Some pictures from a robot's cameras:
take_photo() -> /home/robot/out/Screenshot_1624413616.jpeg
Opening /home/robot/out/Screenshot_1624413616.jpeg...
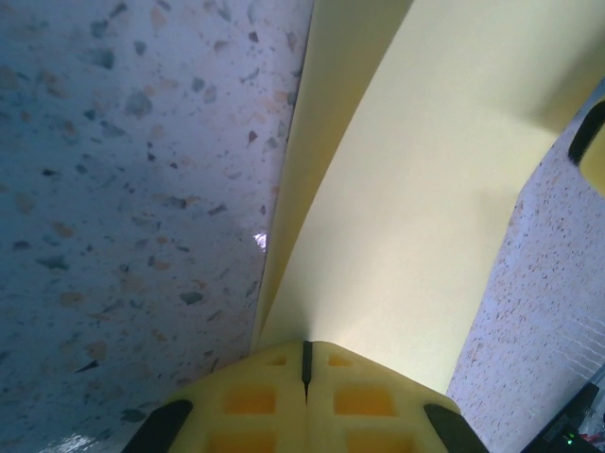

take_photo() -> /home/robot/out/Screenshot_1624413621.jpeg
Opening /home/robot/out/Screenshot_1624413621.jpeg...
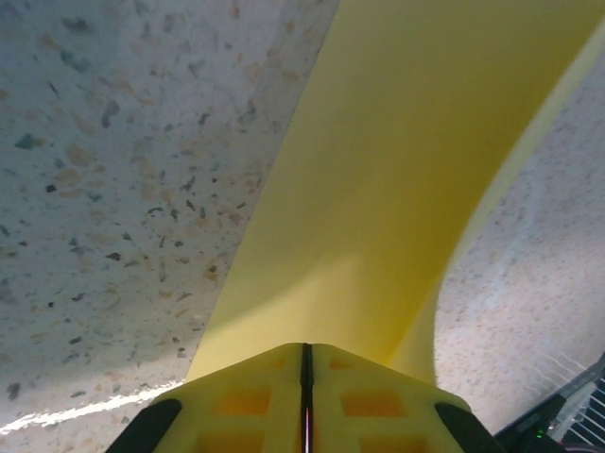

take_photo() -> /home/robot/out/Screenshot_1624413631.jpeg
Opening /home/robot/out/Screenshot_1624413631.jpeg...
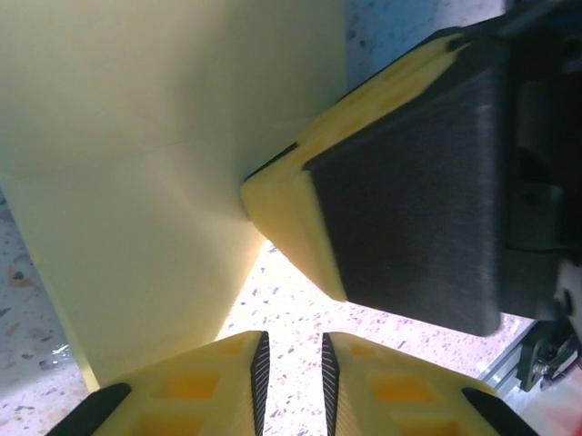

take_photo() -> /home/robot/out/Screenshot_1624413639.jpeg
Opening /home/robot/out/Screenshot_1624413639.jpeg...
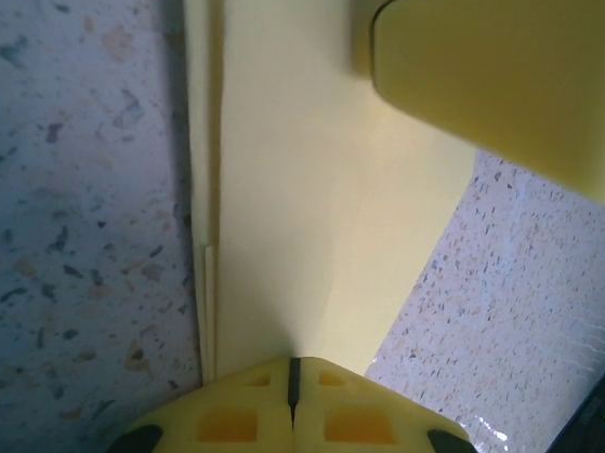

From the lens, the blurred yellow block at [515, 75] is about 5.4 cm away.
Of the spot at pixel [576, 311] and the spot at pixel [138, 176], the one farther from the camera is the spot at pixel [576, 311].
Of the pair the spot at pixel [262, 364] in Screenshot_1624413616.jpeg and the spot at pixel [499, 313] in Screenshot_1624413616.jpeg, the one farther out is the spot at pixel [499, 313] in Screenshot_1624413616.jpeg.
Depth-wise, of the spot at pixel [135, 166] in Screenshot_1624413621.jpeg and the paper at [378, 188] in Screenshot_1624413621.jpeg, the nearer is the spot at pixel [135, 166] in Screenshot_1624413621.jpeg.
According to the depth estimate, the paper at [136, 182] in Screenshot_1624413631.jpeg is 8.8 cm from the camera.
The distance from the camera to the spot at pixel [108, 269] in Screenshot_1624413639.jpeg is 6.1 cm.
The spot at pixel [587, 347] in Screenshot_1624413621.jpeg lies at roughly 43.4 cm from the camera.
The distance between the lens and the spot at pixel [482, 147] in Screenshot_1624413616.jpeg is 10.6 cm.
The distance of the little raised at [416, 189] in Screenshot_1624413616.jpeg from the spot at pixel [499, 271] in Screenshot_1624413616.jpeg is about 7.8 cm.
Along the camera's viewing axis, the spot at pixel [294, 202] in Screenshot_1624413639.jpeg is 8.1 cm out.
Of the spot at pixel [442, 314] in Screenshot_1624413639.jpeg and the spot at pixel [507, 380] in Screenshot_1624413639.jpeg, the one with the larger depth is the spot at pixel [507, 380] in Screenshot_1624413639.jpeg.
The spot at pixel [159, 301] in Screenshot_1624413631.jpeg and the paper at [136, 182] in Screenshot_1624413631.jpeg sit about 3.5 cm from each other.
